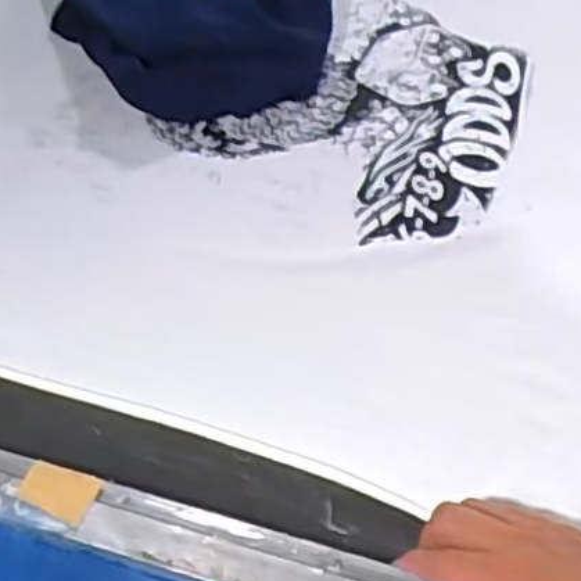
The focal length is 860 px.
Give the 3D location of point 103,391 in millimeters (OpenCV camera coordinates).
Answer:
(-122, 66, 572)

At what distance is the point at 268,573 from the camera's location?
48.4 centimetres

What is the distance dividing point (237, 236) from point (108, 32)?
0.715 feet

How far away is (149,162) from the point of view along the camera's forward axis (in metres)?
0.679

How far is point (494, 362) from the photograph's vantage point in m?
0.579

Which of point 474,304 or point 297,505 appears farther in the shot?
point 474,304

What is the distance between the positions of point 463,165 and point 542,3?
11.67 inches

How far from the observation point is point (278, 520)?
20.55 inches

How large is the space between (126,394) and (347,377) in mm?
145

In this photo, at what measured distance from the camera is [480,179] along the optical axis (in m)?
0.661

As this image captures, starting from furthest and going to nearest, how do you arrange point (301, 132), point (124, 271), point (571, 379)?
point (301, 132) > point (124, 271) > point (571, 379)

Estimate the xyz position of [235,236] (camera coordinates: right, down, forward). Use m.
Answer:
(-0.041, -0.040, 0.644)

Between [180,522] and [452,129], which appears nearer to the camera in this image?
[180,522]

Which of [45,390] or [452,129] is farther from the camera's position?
[452,129]

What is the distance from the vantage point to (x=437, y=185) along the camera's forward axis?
0.657 metres

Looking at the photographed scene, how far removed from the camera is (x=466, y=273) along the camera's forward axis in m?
0.615

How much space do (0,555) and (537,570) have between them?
12.19 inches

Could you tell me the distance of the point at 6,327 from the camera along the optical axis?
605 mm

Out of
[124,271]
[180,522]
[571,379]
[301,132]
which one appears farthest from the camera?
[301,132]

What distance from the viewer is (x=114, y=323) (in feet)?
1.988

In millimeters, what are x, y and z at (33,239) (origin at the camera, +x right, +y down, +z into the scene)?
(-191, -38, 650)

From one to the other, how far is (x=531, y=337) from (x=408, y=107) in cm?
23.0

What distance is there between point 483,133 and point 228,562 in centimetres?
38.8
